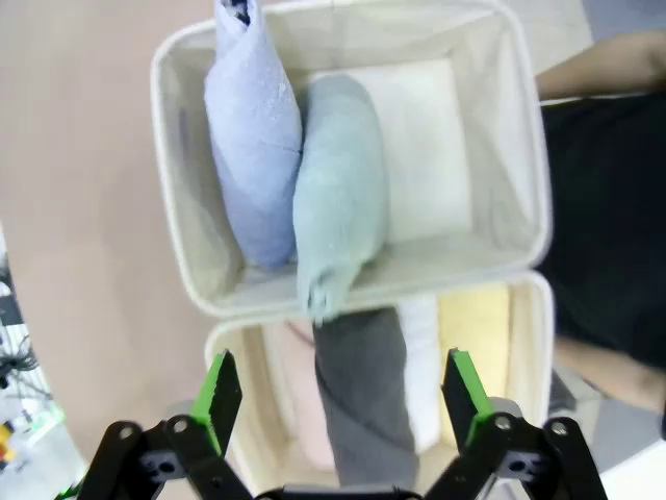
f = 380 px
- Hey, which is nearer the camera, pixel <355, 352> or pixel <20, 401>?
- Pixel <355, 352> sits closer.
- Find the distance between pixel <390, 286> and the camera.
- Depth: 0.268 meters.
- What's the spatial distance between pixel <390, 286> and pixel <20, 401>?
- They're about 0.834 meters apart.
